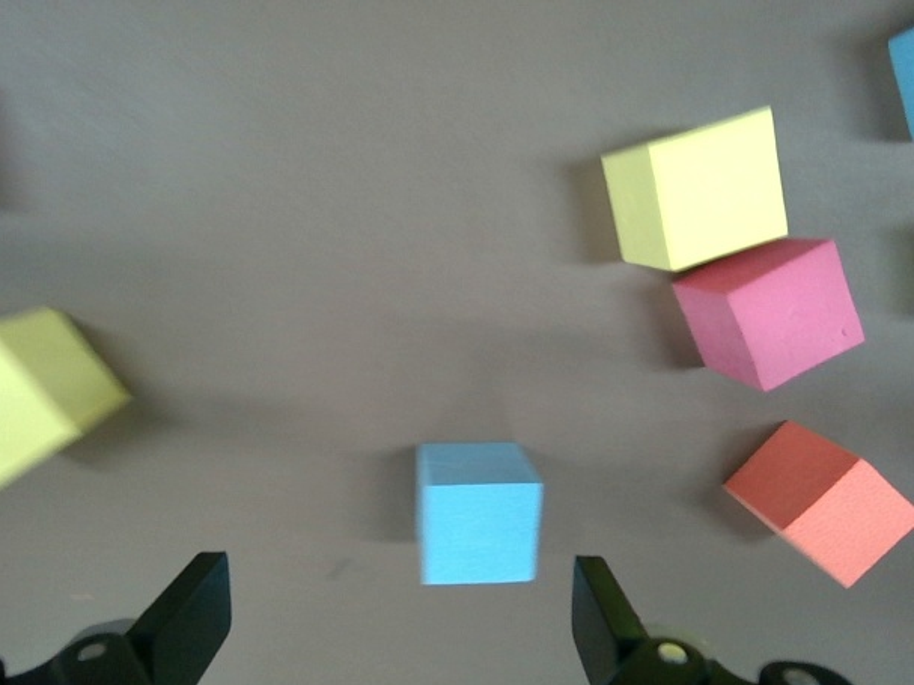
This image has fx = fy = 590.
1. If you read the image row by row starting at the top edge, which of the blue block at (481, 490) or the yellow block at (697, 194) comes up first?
The yellow block.
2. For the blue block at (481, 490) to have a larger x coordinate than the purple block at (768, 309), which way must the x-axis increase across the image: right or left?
Left.
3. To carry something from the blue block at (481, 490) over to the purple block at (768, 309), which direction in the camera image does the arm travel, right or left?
Right.
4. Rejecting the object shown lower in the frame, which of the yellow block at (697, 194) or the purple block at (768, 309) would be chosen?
The yellow block.
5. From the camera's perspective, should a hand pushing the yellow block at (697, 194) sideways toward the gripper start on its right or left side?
Right.
